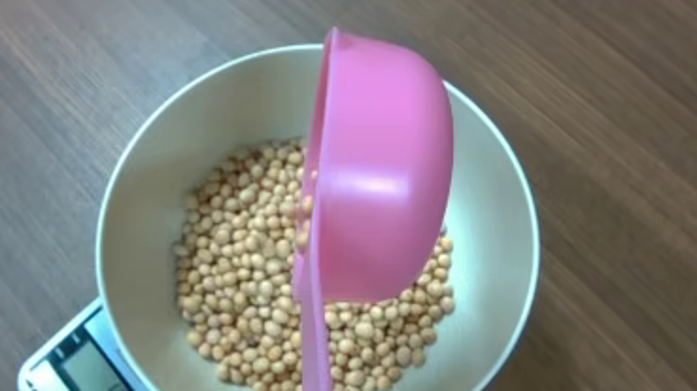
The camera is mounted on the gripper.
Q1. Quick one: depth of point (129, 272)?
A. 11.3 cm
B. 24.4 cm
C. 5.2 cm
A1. B.

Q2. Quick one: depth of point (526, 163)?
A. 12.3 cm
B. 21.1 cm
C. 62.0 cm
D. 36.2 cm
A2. D.

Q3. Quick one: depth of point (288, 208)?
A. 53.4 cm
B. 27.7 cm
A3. B.

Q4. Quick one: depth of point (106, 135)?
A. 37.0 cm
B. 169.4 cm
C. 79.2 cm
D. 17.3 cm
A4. A.

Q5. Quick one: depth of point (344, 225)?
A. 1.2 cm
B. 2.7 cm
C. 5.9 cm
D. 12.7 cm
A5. D.

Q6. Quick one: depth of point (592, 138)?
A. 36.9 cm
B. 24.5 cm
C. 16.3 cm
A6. A.

